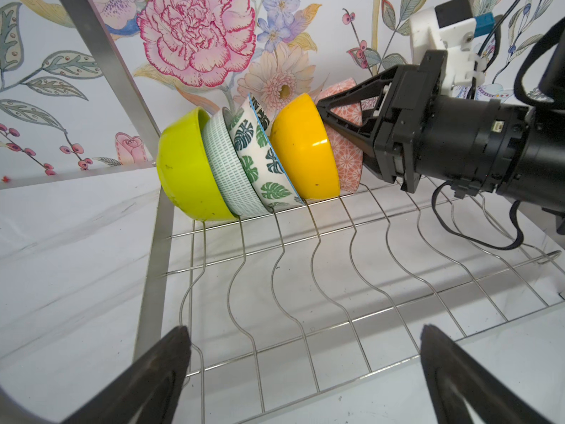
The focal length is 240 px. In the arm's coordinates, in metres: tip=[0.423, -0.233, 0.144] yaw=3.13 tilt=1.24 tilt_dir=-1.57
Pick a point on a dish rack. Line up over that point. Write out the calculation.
Dish rack: pixel (300, 279)
Where the gripper would land: (308, 400)
Gap right in the image: about -0.007 m
Gap up in the image: about 0.097 m
Image right, in the arm's axes = (cos(yaw), sin(yaw)) = (cos(3.13), sin(3.13)) = (-1.000, 0.012)
Image up, in the arm's axes = (-sin(yaw), cos(yaw)) = (-0.012, -1.000)
Move = gap right * image right + gap up * image up = -0.007 * (-1.000, 0.012) + 0.097 * (-0.012, -1.000) = (0.006, -0.097) m
Target = tip + move = (0.423, -0.233) + (0.006, -0.097) = (0.429, -0.330) m
Length of the move = sqrt(0.006^2 + (-0.097)^2) = 0.097 m
Already lined up (within 0.02 m)? 0.097 >= 0.02, so no
